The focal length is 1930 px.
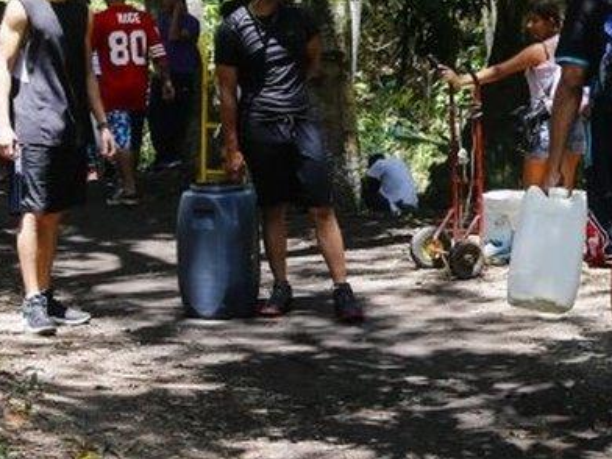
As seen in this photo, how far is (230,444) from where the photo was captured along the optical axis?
25.2 feet

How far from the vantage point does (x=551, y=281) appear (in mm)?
7635

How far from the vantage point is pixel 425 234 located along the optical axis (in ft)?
39.4

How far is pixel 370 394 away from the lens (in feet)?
28.3

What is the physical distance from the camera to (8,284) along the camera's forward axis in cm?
1185

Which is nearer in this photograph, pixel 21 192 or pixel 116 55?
pixel 21 192

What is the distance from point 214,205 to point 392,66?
18110 millimetres

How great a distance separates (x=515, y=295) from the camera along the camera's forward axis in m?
7.75

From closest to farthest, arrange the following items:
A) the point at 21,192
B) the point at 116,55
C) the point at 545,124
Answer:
the point at 21,192 → the point at 545,124 → the point at 116,55

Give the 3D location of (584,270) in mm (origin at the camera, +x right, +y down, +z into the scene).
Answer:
(1700, 253, 11731)

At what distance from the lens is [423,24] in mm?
17334

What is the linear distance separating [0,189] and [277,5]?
8.21 m

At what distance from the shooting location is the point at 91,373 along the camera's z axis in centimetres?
899

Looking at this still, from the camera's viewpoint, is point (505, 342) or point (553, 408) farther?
point (505, 342)

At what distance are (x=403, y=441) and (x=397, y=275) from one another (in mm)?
4200

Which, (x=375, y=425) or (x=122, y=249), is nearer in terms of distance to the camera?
(x=375, y=425)

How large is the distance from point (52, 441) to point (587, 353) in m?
3.04

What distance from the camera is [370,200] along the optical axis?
15022 mm

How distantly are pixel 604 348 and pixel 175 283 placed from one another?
125 inches

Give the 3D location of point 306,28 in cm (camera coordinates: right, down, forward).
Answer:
(0, -102, 981)

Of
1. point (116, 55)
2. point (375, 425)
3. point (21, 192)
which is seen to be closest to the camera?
point (375, 425)

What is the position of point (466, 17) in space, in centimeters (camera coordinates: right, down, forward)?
(150, -198, 1799)

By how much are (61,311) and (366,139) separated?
39.1 feet
